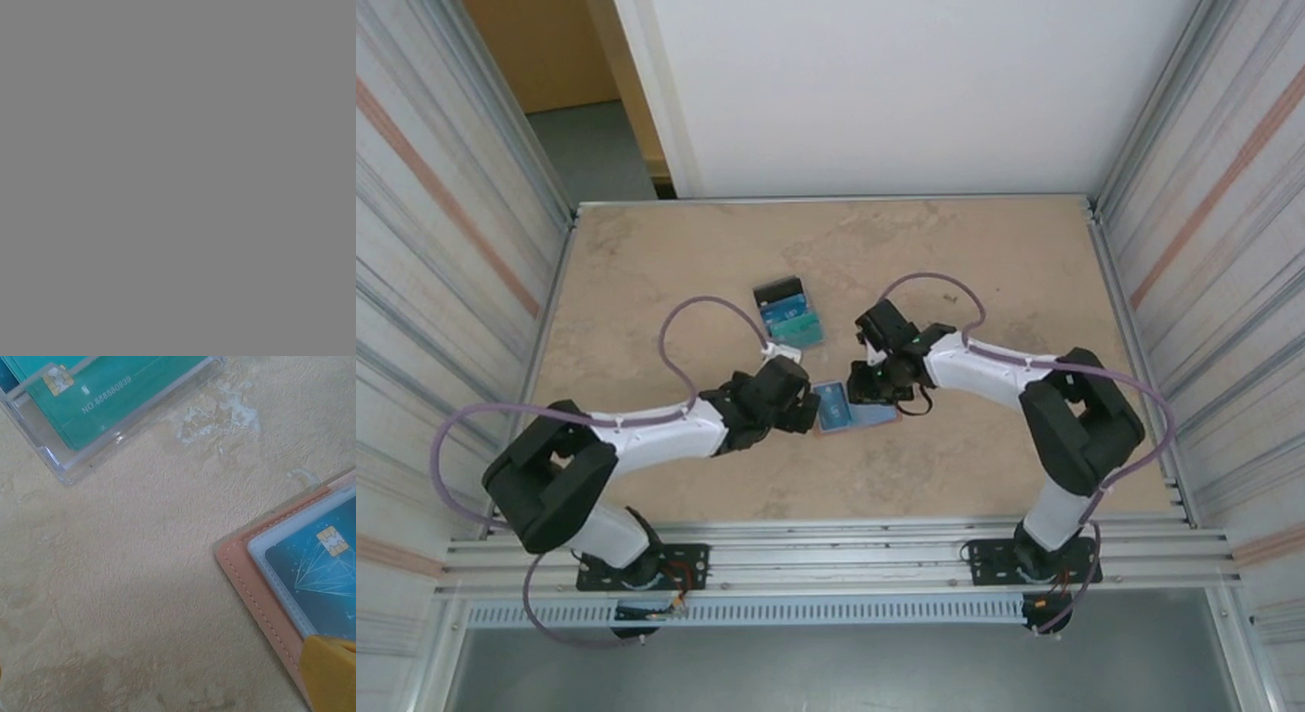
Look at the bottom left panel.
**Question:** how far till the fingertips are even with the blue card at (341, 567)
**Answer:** 3.4 cm

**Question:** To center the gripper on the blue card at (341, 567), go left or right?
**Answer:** right

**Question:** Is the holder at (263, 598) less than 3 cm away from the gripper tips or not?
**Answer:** nope

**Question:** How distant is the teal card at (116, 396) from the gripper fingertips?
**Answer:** 11.1 cm

